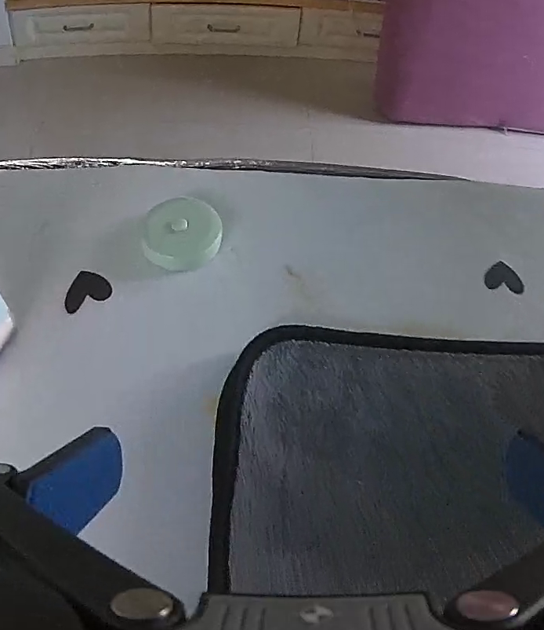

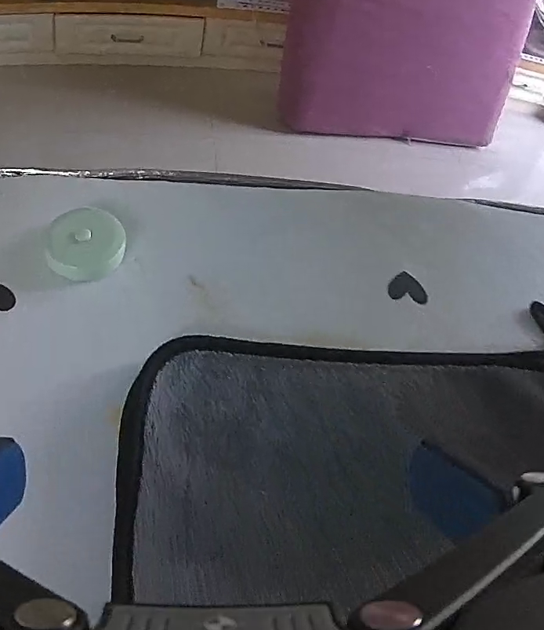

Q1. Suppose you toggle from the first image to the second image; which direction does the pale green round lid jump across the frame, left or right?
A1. Left

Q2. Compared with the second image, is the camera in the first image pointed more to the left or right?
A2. Left

